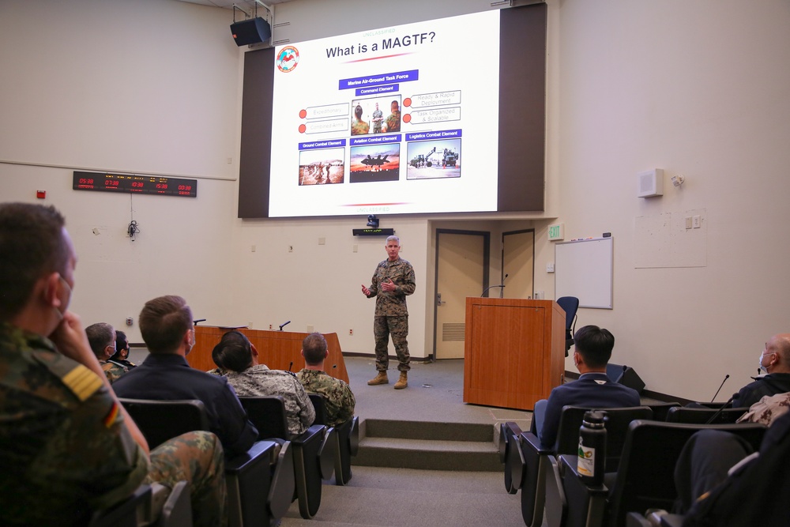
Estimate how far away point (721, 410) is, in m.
1.855
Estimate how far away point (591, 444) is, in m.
1.662
